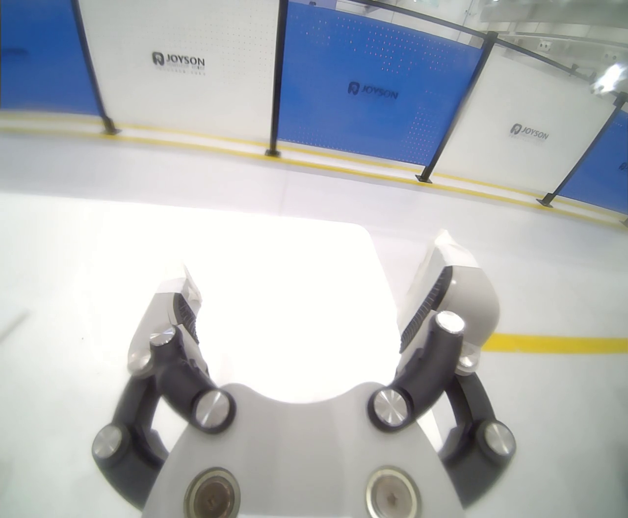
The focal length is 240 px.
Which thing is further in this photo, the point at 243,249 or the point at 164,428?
the point at 243,249

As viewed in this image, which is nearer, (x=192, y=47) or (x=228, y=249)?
(x=228, y=249)

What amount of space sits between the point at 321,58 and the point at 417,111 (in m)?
0.854

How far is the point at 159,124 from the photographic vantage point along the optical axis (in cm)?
200.5

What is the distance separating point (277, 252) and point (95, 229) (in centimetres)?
29.7

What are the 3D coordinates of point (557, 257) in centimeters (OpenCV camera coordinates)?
(196.8, 5.5, 171.4)

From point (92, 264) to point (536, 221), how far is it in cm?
298.3

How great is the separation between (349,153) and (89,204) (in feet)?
6.669

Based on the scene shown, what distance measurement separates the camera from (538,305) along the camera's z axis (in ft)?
4.447

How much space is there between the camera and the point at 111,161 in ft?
5.572

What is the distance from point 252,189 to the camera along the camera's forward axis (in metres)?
1.687

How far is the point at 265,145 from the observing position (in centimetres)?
209.7

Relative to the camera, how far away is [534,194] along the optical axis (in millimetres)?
2308

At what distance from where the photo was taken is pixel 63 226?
1.197 ft

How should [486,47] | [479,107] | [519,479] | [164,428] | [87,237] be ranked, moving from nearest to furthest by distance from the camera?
[164,428] < [87,237] < [519,479] < [486,47] < [479,107]

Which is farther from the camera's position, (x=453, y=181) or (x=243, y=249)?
(x=453, y=181)

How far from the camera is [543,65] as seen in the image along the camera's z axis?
1564mm

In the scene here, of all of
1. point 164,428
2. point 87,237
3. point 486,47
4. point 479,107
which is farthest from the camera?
point 479,107

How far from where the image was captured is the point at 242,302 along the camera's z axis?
31.5cm

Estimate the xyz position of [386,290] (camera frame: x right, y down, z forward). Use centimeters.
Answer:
(12.3, 6.2, 36.7)

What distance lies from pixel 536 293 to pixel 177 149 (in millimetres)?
2819

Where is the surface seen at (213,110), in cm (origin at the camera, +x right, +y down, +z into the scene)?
(-76.7, -114.9, 191.2)

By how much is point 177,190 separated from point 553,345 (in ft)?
8.049
